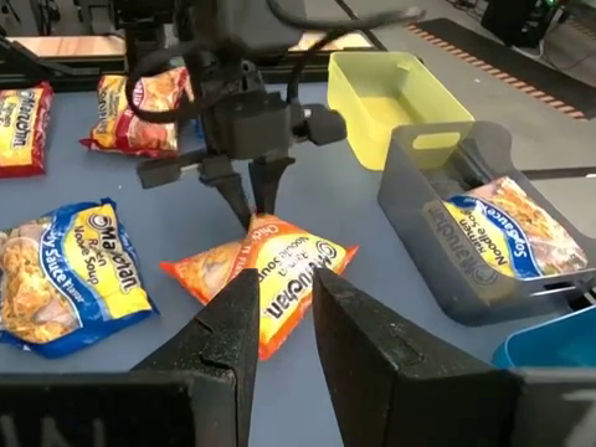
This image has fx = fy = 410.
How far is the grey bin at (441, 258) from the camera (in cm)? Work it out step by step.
Actual span: about 20.2 cm
Edges: (390, 144), (564, 301)
Span in the image = sqrt((564 - 390)^2 + (301 - 144)^2) = 234 px
Distance = focal length * actual span / span in the image = 410 * 20.2 / 234 = 35.4 cm
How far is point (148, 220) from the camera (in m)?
0.40
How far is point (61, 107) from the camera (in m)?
0.53
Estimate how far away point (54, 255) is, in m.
0.32
